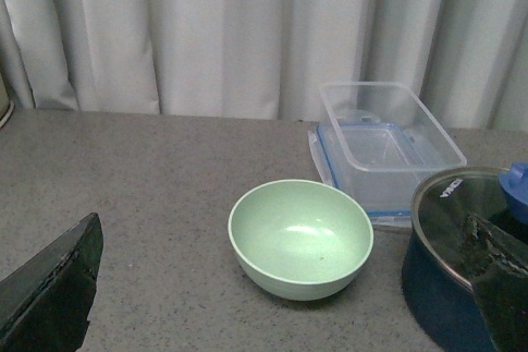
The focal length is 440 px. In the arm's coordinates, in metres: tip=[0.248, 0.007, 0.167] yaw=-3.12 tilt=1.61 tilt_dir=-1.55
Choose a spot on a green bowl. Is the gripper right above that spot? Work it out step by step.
Green bowl: pixel (301, 237)
Spot straight below the gripper: below the image
Offset right in the image ~ 0.052 m
Offset up in the image ~ 0.266 m
Image right, in the arm's axes = (cos(yaw), sin(yaw)) = (cos(-3.12), sin(-3.12)) = (-1.000, -0.022)
Image up, in the arm's axes = (-sin(yaw), cos(yaw)) = (0.022, -1.000)
Move = offset right * image right + offset up * image up = 0.052 * (-1.000, -0.022) + 0.266 * (0.022, -1.000) = (-0.046, -0.267) m
New position = tip + move = (0.248, 0.007) + (-0.046, -0.267) = (0.202, -0.260) m
Distance to move = sqrt((-0.046)**2 + (-0.267)**2) = 0.271 m
Lined up (within 0.02 m)? 0.271 >= 0.02, so no
